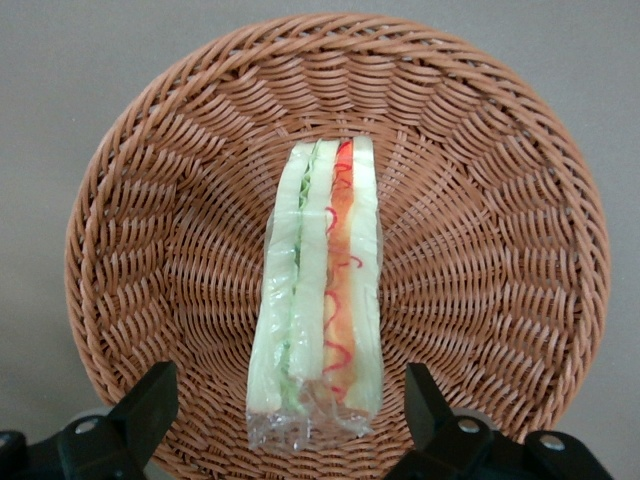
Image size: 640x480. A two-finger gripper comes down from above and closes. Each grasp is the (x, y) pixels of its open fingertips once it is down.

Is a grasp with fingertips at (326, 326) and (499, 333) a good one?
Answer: No

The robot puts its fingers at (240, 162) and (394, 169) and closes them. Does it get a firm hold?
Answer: No

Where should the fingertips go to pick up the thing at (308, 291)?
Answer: [[225, 387], [389, 285]]

